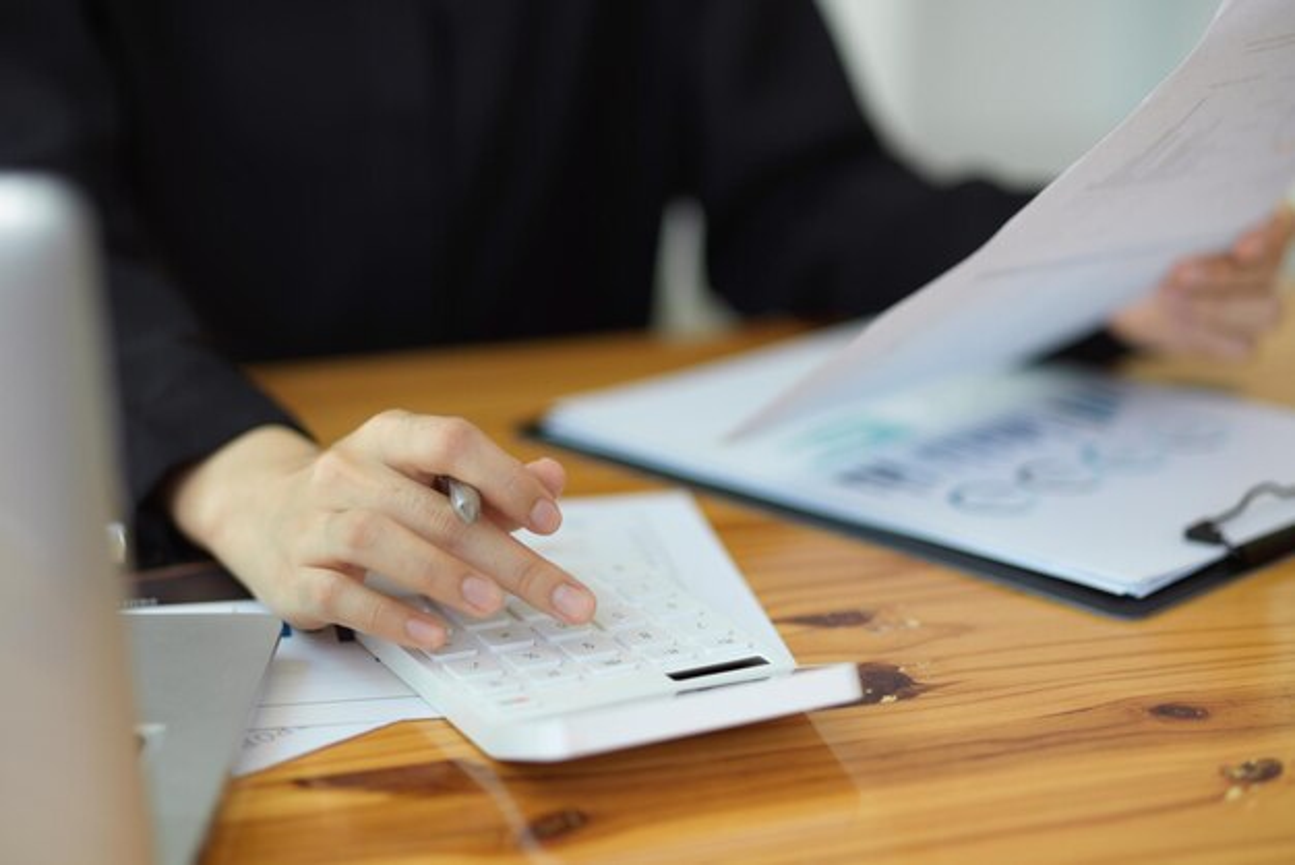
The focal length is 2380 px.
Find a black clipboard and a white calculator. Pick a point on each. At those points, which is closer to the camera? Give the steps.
Black clipboard: pixel (975, 561), depth: about 90.0 cm
White calculator: pixel (627, 650), depth: about 76.6 cm
Compare the depths: 76.6 < 90.0
Closer to the camera: white calculator
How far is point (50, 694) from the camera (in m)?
0.60
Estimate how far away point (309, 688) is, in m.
0.79
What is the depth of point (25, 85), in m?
1.11
